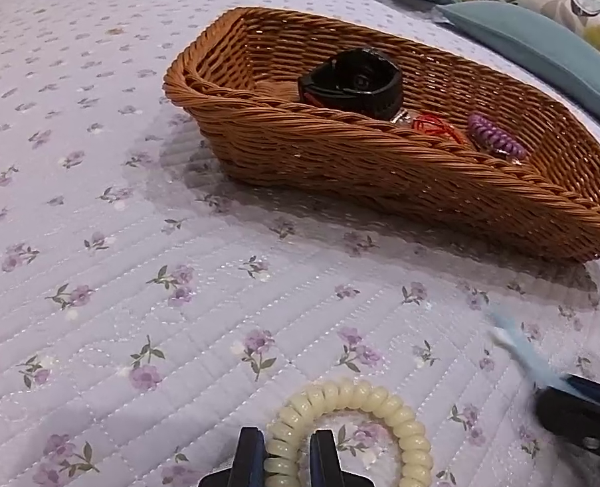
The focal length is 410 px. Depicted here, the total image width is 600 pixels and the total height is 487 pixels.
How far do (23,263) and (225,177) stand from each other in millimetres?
106

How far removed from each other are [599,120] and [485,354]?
690mm

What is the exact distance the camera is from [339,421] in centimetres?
12.2

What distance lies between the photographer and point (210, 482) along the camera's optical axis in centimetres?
8.2

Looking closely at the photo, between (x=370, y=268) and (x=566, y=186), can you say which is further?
(x=566, y=186)

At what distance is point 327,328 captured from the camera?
150mm

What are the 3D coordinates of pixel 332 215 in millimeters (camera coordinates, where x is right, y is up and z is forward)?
(16, 14, 203)

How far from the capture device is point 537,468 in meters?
0.122

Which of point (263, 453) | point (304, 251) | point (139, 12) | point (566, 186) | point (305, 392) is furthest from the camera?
point (139, 12)

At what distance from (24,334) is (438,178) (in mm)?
179

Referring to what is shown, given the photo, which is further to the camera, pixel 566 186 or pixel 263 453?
pixel 566 186

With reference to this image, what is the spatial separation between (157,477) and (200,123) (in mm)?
142

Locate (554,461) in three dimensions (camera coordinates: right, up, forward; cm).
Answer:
(10.6, -8.2, 12.6)

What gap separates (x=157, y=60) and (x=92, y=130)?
5.36 inches

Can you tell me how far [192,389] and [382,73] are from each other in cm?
21.1

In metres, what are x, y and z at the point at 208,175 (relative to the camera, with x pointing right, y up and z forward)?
(-0.046, 0.036, 0.203)

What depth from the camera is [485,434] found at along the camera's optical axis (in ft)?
0.427

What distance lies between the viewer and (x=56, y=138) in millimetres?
204

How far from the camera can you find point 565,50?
1.919 feet

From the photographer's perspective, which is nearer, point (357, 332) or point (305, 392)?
point (305, 392)

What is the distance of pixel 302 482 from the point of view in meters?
0.105

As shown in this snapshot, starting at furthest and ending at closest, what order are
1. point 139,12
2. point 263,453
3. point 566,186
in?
point 139,12 > point 566,186 > point 263,453

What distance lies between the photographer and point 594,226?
6.60 inches
